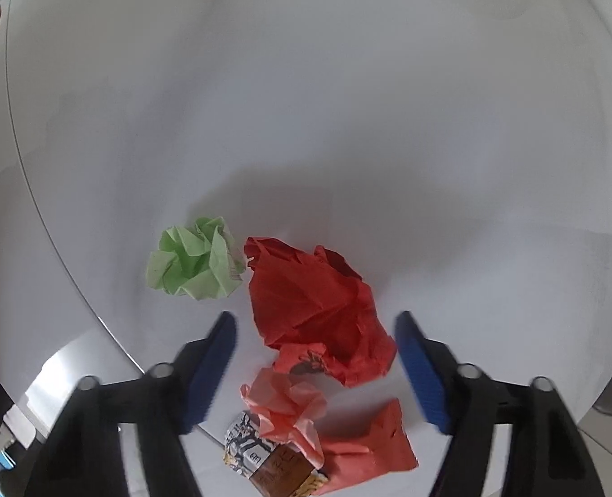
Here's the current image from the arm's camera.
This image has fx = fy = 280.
(1) So how far away from us is the spot at pixel (287, 224) in this picture?
Solution: 5.2 inches
(2) For this image, determine the depth of the spot at pixel (117, 231).
Solution: 5.0 inches
(3) Looking at this photo, what's the depth of the spot at pixel (473, 167)?
Solution: 5.3 inches
(4) the spot at pixel (371, 324) vs the spot at pixel (195, 184), which is further away
Solution: the spot at pixel (195, 184)
(5) Find out if the spot at pixel (425, 266) is farther than 4 inches from the camera
Solution: yes
(6) What distance is the spot at pixel (95, 127) from the camera at?
Solution: 4.6 inches
(7) Distance from the spot at pixel (195, 184) to the spot at pixel (117, 231)?
Solution: 2.1 inches
